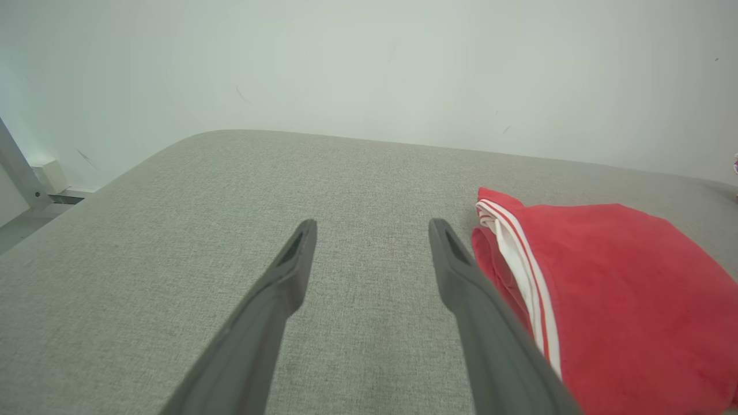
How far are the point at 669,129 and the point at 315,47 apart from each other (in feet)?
2.62

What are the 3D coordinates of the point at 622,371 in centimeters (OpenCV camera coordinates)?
(15.2, 9.2, 15.8)

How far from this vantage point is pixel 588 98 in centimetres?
56.7

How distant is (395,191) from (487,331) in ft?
0.83

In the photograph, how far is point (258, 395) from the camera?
0.06 meters

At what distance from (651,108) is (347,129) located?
2.180ft

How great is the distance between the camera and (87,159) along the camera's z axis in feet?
2.32

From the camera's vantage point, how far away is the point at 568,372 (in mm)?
156

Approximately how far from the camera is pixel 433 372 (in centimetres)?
17.0

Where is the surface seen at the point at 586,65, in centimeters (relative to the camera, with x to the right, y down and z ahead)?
(43.4, -30.8, 53.5)

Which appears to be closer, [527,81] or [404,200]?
[404,200]

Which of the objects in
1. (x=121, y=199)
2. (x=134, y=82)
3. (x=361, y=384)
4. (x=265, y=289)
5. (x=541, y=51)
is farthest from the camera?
(x=134, y=82)

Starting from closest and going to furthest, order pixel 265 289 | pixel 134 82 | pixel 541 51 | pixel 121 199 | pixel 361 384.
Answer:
pixel 265 289 → pixel 361 384 → pixel 121 199 → pixel 541 51 → pixel 134 82

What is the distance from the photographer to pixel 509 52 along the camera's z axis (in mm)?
532

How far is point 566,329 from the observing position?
0.17 m

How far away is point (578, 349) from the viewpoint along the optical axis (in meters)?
0.16

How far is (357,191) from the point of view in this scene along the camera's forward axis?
30.8 cm

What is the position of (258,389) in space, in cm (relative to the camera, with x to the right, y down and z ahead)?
(-2.6, 3.9, 6.2)

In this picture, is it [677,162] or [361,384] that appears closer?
[361,384]

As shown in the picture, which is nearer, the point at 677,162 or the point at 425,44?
the point at 425,44

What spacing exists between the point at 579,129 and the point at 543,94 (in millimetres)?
123

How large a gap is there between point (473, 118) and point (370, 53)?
0.844 ft

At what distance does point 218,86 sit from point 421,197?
55.3cm
